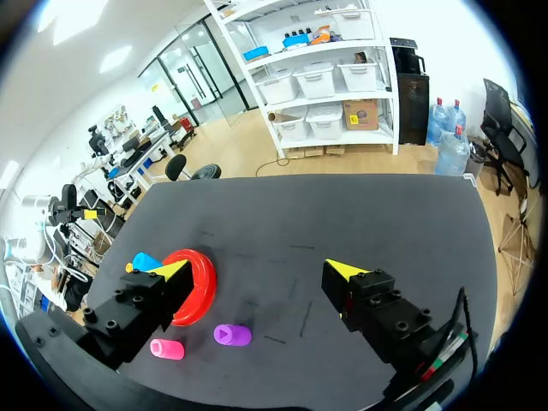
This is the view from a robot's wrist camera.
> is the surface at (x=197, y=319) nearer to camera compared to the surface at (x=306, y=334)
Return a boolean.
False
